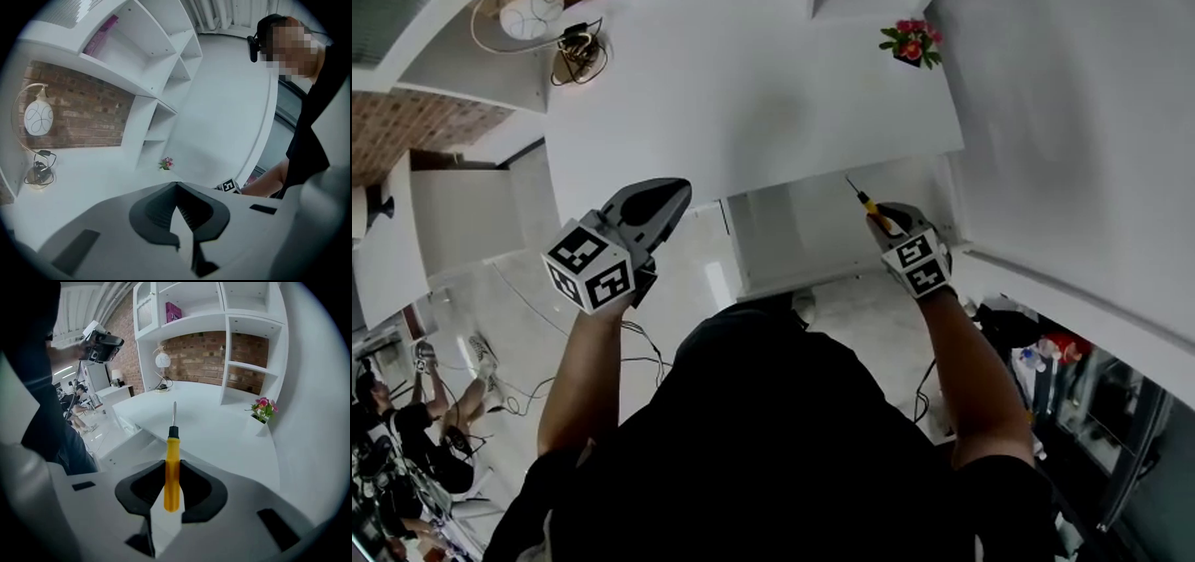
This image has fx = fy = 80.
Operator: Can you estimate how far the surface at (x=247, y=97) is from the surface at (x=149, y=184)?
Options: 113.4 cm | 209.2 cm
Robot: 113.4 cm
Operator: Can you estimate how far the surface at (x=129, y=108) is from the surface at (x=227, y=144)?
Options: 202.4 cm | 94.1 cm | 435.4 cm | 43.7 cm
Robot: 94.1 cm
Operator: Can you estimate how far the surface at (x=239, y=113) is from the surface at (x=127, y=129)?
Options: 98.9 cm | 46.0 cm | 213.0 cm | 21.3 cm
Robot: 98.9 cm
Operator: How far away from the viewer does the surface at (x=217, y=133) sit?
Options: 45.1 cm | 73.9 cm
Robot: 73.9 cm
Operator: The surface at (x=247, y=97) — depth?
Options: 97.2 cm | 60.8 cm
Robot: 60.8 cm
